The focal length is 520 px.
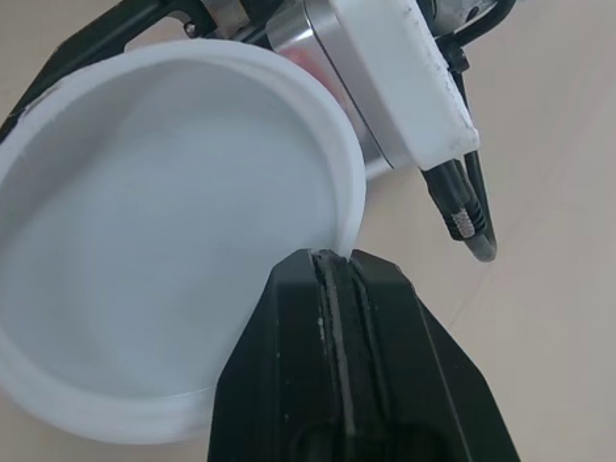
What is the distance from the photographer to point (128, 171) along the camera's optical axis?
0.321 feet

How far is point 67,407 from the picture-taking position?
0.089 meters

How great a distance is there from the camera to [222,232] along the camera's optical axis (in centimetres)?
10.5

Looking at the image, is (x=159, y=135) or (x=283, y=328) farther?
(x=159, y=135)

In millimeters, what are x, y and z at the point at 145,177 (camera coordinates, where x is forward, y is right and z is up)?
(100, -32, 10)

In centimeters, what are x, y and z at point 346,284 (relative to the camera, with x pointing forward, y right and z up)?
(7.6, 0.6, -0.8)

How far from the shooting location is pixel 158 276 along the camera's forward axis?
104mm

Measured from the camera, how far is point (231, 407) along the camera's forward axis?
0.061 metres

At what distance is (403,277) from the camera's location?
0.078 metres

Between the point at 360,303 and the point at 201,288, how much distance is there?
4.4 centimetres

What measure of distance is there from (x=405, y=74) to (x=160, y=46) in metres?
0.052

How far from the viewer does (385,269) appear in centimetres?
8.1

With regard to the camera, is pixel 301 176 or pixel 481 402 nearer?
pixel 481 402

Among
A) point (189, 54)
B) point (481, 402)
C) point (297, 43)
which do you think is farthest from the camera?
point (297, 43)

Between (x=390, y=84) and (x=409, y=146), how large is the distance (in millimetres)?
15

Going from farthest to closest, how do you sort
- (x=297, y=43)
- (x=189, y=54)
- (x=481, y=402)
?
(x=297, y=43) > (x=189, y=54) > (x=481, y=402)

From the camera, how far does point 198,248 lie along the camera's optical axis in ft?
0.345

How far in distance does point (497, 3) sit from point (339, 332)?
0.156m

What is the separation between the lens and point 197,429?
0.311ft

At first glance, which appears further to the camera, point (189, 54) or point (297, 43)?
point (297, 43)

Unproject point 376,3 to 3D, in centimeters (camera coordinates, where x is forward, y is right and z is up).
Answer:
(10.3, 1.4, 4.6)

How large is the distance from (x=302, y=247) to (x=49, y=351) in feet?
0.168
